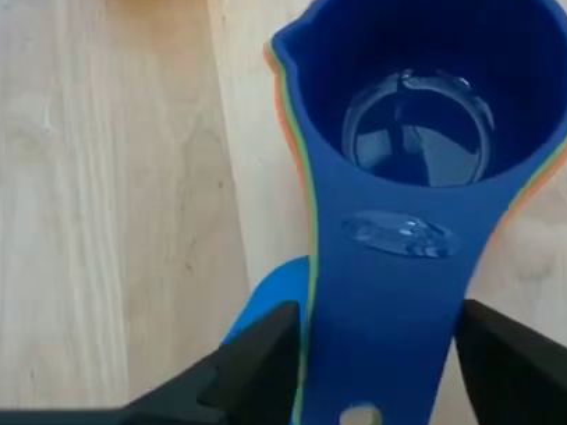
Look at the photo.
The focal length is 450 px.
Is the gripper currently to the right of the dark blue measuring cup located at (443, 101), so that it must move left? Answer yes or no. no
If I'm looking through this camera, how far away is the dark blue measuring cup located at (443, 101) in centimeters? approx. 14.0 cm
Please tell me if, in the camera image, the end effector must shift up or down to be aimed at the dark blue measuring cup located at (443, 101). up
